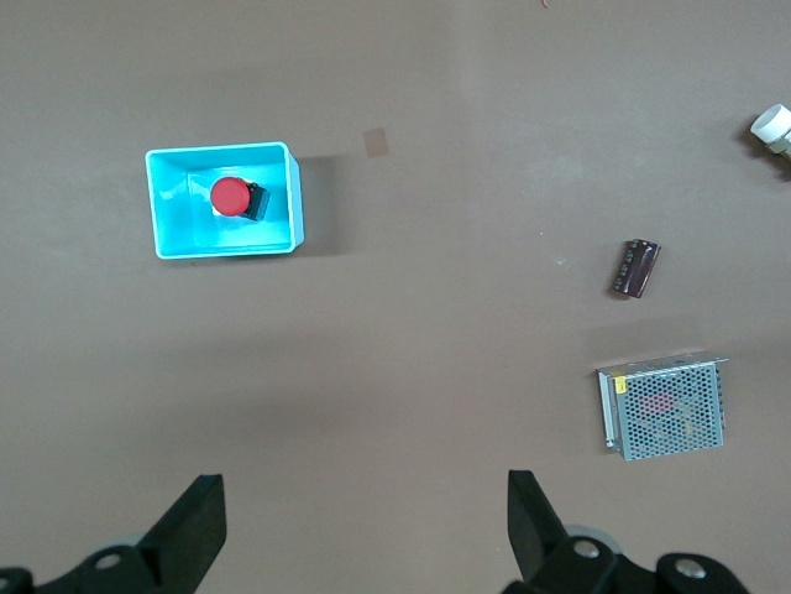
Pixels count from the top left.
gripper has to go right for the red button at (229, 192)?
No
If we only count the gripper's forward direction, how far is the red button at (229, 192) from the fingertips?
32 cm
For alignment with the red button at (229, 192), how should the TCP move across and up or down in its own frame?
Left 16 cm; up 14 cm
